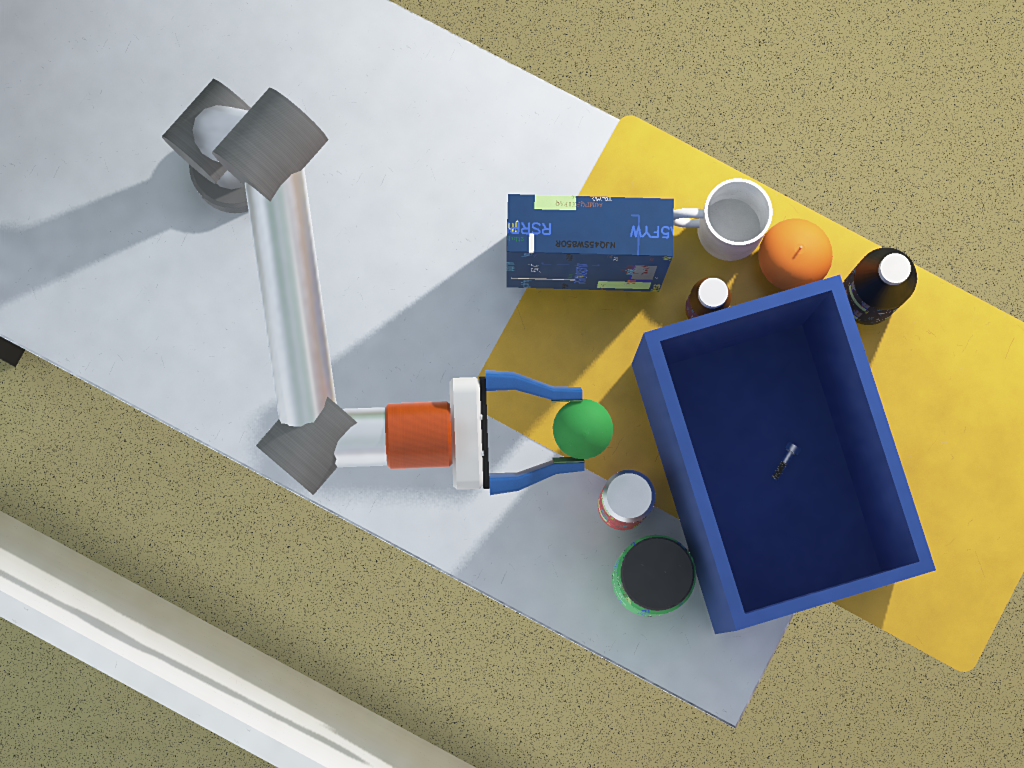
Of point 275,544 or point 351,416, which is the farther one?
point 275,544

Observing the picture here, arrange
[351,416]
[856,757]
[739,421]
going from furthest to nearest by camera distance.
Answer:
[856,757] → [739,421] → [351,416]

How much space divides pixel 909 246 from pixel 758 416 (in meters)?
1.021

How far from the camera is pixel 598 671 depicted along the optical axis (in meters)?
3.158

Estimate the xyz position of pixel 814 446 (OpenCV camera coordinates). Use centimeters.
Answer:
(32.2, 6.7, 230.2)

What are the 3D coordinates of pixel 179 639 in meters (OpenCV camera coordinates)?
(-0.384, 0.295, 2.495)

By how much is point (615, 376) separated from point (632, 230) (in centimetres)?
23.3

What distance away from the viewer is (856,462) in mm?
2241

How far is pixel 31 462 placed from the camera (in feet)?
10.492

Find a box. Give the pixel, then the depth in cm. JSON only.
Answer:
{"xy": [588, 242], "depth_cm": 212.9}

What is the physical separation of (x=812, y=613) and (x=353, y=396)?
1.100 m

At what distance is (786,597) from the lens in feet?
7.483

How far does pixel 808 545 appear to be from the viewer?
2.288m

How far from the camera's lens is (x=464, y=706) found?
10.340 ft

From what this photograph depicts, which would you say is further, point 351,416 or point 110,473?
point 110,473

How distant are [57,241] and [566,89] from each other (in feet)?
3.729

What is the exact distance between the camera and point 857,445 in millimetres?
2208

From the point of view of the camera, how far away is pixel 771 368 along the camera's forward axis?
7.587ft
